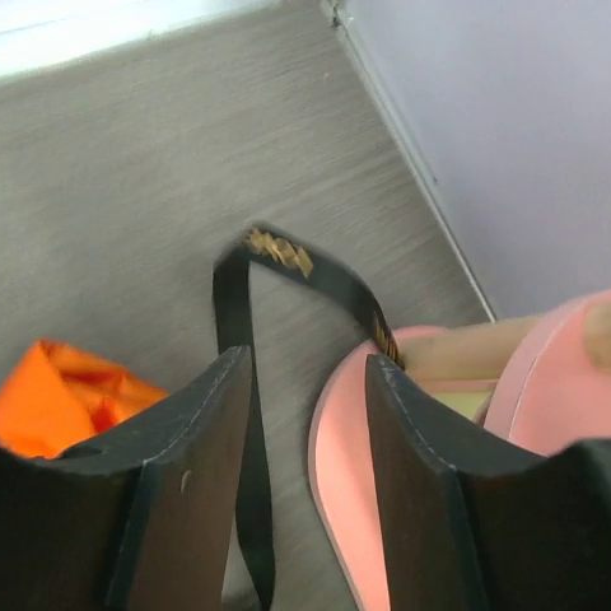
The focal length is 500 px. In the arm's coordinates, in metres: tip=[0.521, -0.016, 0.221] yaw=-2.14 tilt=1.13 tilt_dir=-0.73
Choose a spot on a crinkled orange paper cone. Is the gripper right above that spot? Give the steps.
Crinkled orange paper cone: pixel (63, 395)
Spot straight below the gripper: (212, 395)
Error right in the image ≈ -0.081 m
Error up in the image ≈ -0.005 m
Image right, in the arm's axes = (cos(yaw), sin(yaw)) = (cos(-2.14), sin(-2.14)) = (-0.539, -0.842)
Image up, in the arm's axes = (-sin(yaw), cos(yaw)) = (0.842, -0.539)
Move = error right × image right + error up × image up = -0.081 × (-0.539, -0.842) + (-0.005) × (0.842, -0.539) = (0.039, 0.071) m
Target = tip + move = (0.521, -0.016) + (0.039, 0.071) = (0.560, 0.055) m
Length of the move = √(0.039² + 0.071²) = 0.081 m
Lined up (within 0.02 m)? 0.081 ≥ 0.02, so no
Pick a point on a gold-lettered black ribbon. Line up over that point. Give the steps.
Gold-lettered black ribbon: pixel (246, 253)
Spot straight below the gripper: (212, 395)
Error right in the image ≈ 0.018 m
Error up in the image ≈ 0.098 m
Image right, in the arm's axes = (cos(yaw), sin(yaw)) = (cos(-2.14), sin(-2.14)) = (-0.539, -0.842)
Image up, in the arm's axes = (-sin(yaw), cos(yaw)) = (0.842, -0.539)
Move = error right × image right + error up × image up = 0.018 × (-0.539, -0.842) + 0.098 × (0.842, -0.539) = (0.073, -0.068) m
Target = tip + move = (0.521, -0.016) + (0.073, -0.068) = (0.594, -0.084) m
Length of the move = √(0.073² + (-0.068)²) = 0.100 m
Already lined up (within 0.02 m)? 0.100 ≥ 0.02, so no
